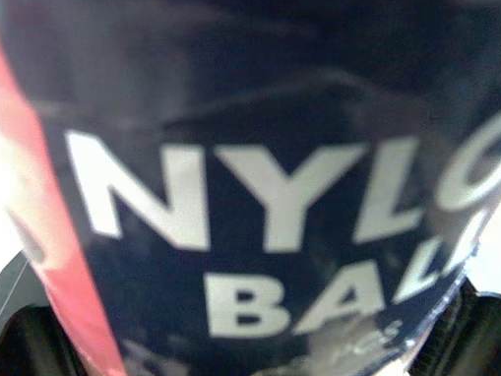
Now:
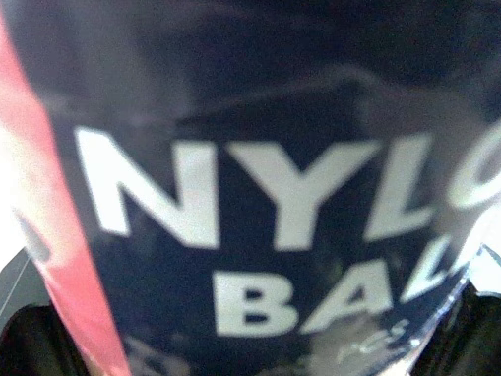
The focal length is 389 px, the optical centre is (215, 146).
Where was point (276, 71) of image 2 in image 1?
moved
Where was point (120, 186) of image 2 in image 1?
moved
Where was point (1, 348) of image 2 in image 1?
on the gripper
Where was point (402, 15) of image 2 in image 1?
moved
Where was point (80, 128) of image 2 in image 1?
moved
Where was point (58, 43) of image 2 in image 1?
moved
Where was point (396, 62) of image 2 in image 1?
moved
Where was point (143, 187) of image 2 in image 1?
moved
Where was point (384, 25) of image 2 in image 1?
moved
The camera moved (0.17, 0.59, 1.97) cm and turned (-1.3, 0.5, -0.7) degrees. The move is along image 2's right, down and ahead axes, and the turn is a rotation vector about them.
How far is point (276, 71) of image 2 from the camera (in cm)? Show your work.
Match in image 1: it moved, so can't triangulate
Estimated depth ≈ 3.5 cm
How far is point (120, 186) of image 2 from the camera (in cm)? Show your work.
Match in image 1: it moved, so can't triangulate
Estimated depth ≈ 4.4 cm
